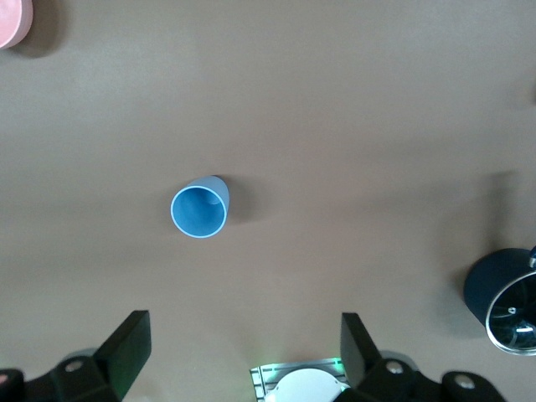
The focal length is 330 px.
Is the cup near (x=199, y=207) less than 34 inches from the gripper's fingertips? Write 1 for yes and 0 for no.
1
